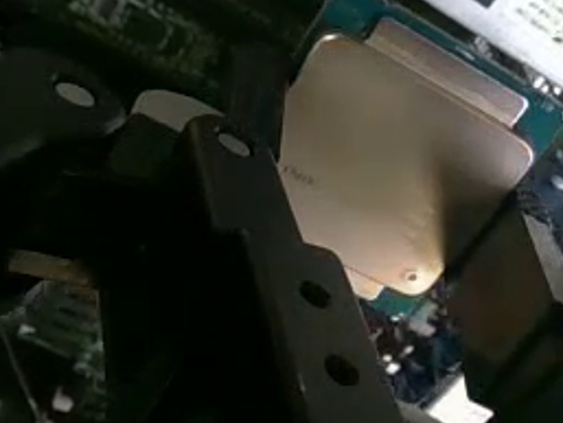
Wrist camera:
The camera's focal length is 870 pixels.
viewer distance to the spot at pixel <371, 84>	13.7 centimetres
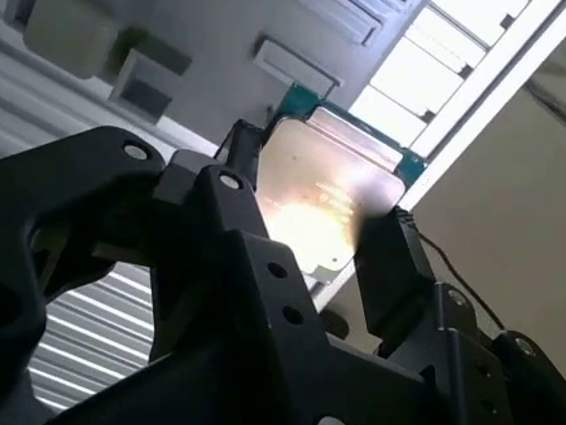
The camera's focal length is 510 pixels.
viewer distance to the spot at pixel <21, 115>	37.3 centimetres
